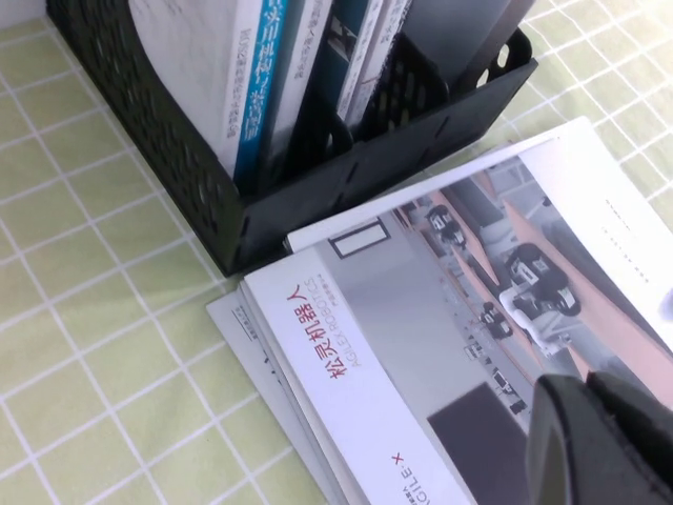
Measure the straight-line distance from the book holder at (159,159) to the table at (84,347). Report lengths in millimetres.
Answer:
141 mm
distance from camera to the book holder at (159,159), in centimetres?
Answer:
46.0 cm
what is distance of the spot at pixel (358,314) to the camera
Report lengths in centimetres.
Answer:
43.5 cm
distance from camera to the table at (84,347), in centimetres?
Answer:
40.9 cm
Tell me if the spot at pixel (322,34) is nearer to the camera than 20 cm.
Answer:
nope
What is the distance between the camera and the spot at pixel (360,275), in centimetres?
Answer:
44.7 cm
